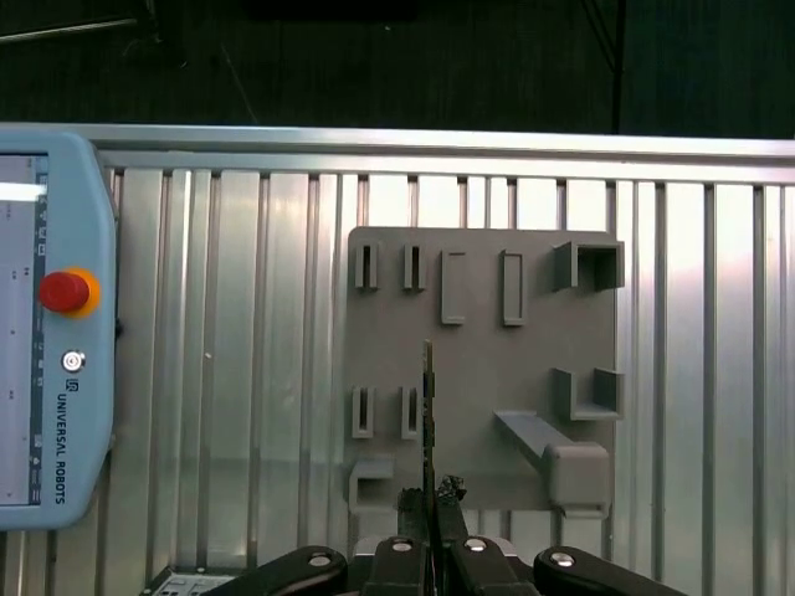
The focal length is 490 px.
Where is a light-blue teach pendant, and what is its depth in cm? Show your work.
Position in the image: (50, 337)
Endpoints: (58, 130), (58, 528)
Size in pixels = 528 - 130 = 398 px
Physical size ≈ 29.0 cm
Depth = focal length × physical size / size in pixels = 490 × 29.0 / 398 = 35.7 cm
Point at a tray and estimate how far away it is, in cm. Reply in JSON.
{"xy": [485, 360], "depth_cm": 37.8}
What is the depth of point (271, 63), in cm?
118.8
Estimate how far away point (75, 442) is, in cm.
35.2
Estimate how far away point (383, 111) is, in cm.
118.5
